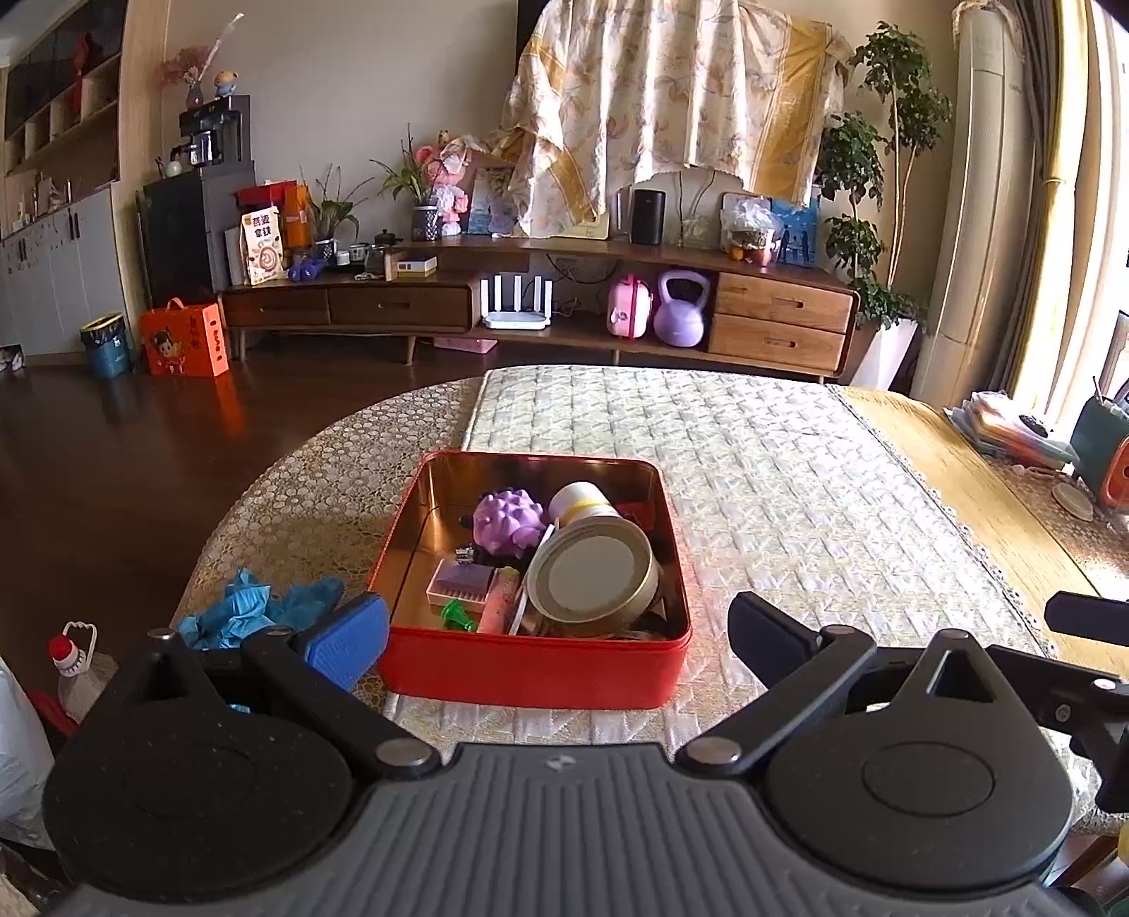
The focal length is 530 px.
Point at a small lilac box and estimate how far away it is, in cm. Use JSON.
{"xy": [463, 583], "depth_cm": 34.6}
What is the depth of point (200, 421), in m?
1.586
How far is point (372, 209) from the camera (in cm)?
191.4
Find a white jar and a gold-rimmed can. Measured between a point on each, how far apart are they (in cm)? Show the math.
White jar: at (583, 499), depth ≈ 38.2 cm
Gold-rimmed can: at (593, 575), depth ≈ 30.2 cm
Difference across the image ≈ 4.0 cm
Depth difference = 38.2 - 30.2 = 8.0 cm
Straight-line distance = √(difference across the image² + depth difference²) = √(4.0² + 8.0²) = 8.9 cm
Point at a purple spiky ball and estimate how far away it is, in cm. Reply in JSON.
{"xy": [506, 520], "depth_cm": 36.3}
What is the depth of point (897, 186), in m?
1.396
